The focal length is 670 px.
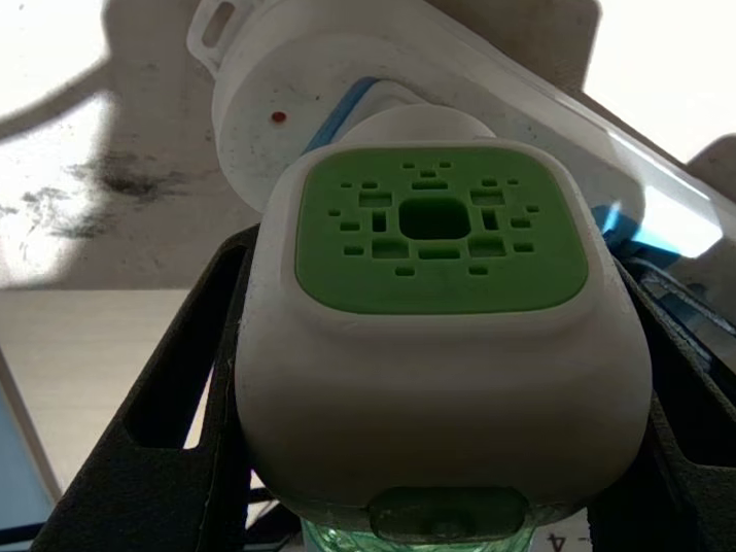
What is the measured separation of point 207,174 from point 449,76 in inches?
2.92

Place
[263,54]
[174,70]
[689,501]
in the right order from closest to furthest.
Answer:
[689,501]
[263,54]
[174,70]

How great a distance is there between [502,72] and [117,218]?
0.362 feet

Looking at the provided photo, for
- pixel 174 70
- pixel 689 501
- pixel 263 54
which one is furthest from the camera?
pixel 174 70

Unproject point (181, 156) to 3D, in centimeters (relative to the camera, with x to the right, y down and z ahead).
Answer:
(-4.9, -3.2, 17.5)

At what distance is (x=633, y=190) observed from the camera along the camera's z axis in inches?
6.26

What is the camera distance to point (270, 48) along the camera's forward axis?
129 millimetres

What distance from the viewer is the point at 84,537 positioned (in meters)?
0.08

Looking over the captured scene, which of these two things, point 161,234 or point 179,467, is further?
point 161,234

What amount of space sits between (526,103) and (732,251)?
7.2cm

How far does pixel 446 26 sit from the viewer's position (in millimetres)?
146

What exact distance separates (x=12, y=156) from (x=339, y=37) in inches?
3.76

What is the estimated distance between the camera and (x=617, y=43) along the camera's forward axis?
6.48 inches

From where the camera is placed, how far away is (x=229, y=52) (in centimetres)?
14.7

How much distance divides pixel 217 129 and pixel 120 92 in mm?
34

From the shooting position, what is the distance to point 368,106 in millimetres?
136

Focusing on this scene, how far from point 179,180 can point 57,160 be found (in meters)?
0.03

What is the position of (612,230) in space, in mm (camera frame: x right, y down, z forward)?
(60, -11, 165)

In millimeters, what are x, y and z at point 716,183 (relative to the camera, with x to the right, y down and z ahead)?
(102, -27, 195)

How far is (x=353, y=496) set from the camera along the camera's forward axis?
0.282 feet

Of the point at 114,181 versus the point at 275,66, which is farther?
the point at 114,181

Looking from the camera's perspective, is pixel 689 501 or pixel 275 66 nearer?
pixel 689 501

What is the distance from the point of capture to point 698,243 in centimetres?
17.1
